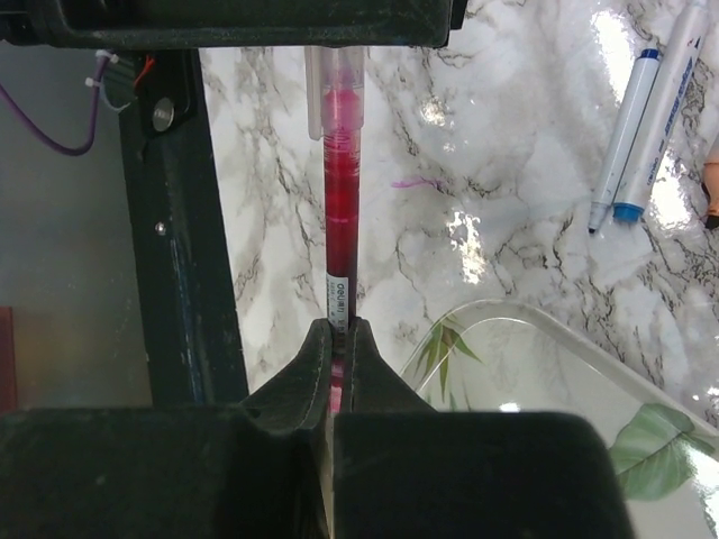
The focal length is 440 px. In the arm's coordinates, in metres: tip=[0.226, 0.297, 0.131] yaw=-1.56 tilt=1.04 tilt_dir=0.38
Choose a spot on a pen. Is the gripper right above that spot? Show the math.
Pen: at (645, 67)
Spot straight below the gripper: (447, 318)
Gap right in the image ≈ 0.094 m
Gap up in the image ≈ 0.113 m
Image right, in the arm's axes = (cos(yaw), sin(yaw)) = (cos(-1.56), sin(-1.56)) = (0.011, -1.000)
Image up, in the arm's axes = (-sin(yaw), cos(yaw)) = (1.000, 0.011)
Move = gap right × image right + gap up × image up = 0.094 × (0.011, -1.000) + 0.113 × (1.000, 0.011) = (0.114, -0.093) m
Target = tip + move = (0.226, 0.297) + (0.114, -0.093) = (0.340, 0.204) m
Length of the move = √(0.114² + (-0.093)²) = 0.147 m
Lined up (within 0.02 m)? 0.147 ≥ 0.02, so no
